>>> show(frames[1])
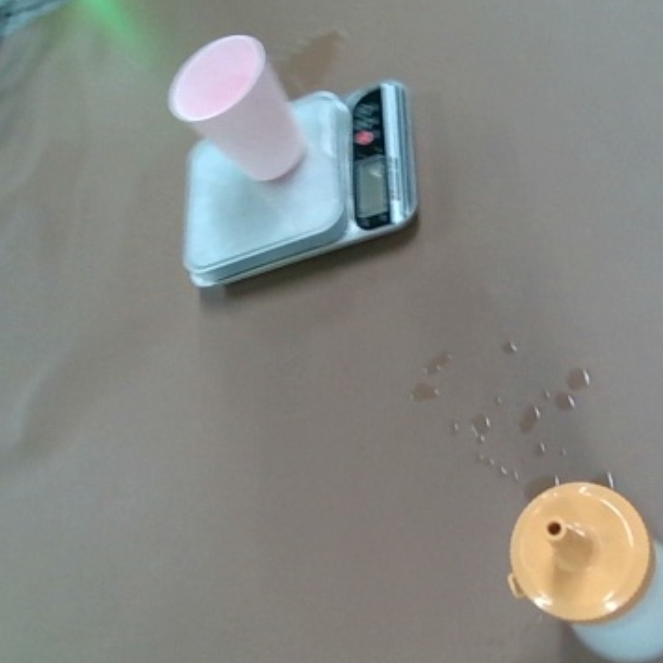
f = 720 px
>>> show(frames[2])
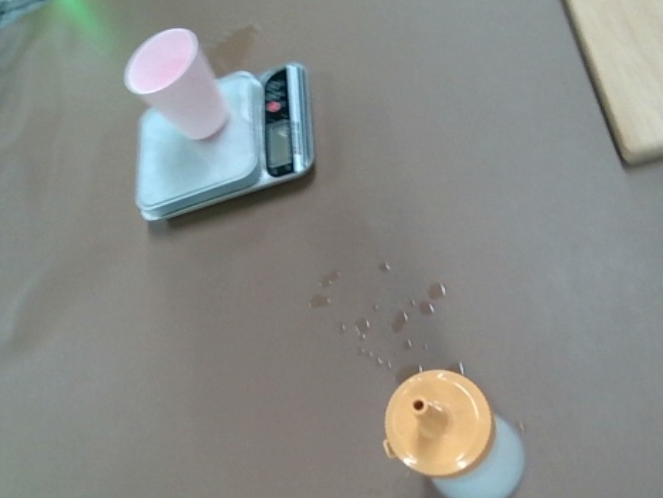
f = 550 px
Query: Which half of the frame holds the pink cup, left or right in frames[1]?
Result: Left.
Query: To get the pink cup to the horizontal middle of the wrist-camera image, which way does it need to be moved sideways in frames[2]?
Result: Right.
